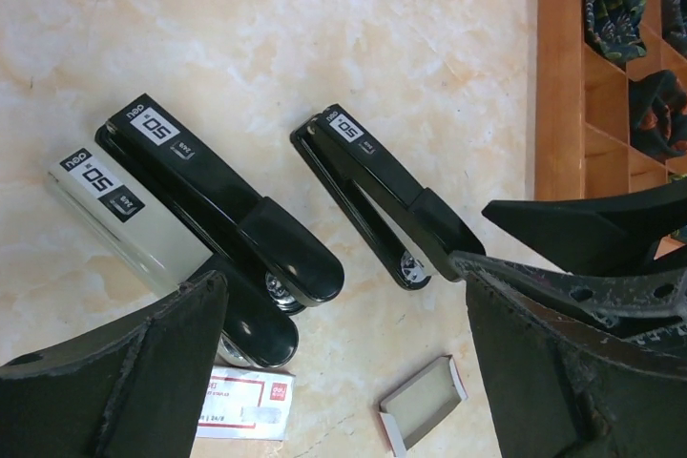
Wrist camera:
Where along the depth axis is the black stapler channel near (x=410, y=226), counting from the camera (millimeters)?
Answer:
approximately 270mm
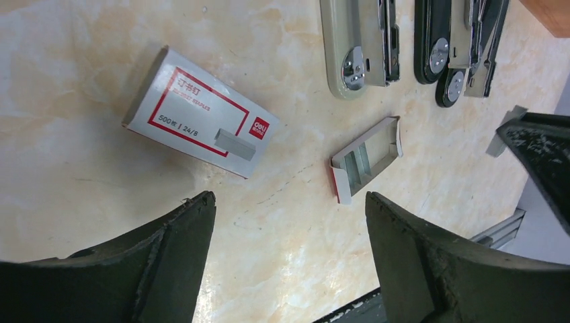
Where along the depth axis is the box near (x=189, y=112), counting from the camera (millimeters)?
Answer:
approximately 131mm
